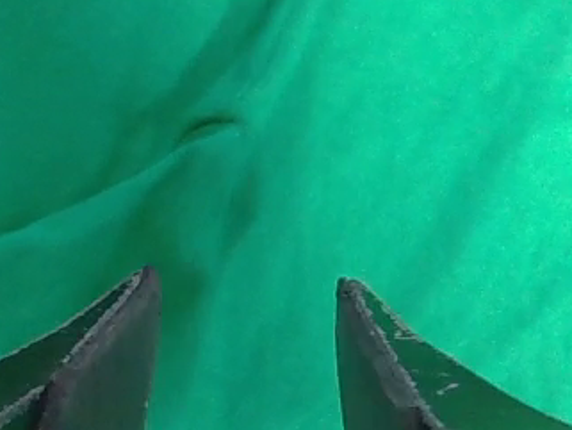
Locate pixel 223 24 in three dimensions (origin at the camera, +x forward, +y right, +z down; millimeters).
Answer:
(169, -15, -46)

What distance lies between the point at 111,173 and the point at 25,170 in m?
0.019

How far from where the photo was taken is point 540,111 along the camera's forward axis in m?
0.218

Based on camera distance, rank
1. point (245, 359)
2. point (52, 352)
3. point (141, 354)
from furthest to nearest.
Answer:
1. point (245, 359)
2. point (141, 354)
3. point (52, 352)

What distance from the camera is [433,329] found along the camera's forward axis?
0.216 meters

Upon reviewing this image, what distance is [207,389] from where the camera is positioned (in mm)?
186

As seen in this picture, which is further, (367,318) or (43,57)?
(43,57)

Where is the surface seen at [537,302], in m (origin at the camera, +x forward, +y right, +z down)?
(0.232, 0.083, 0.029)

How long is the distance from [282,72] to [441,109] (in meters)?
0.052

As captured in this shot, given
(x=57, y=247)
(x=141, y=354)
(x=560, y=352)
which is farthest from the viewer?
(x=560, y=352)

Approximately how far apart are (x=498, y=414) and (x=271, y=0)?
124 millimetres

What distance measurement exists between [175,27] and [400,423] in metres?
0.116

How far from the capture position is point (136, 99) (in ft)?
0.536

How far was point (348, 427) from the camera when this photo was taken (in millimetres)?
128

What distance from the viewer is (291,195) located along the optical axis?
0.611ft

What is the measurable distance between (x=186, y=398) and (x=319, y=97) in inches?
3.42

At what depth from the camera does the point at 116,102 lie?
6.36 inches

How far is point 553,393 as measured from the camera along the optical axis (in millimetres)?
243

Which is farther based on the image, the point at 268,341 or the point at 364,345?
the point at 268,341

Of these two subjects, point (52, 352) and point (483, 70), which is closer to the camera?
point (52, 352)

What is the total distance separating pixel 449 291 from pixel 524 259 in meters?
0.030

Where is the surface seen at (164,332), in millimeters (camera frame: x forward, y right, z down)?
(178, -31, 30)

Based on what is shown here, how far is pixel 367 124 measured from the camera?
0.192 metres
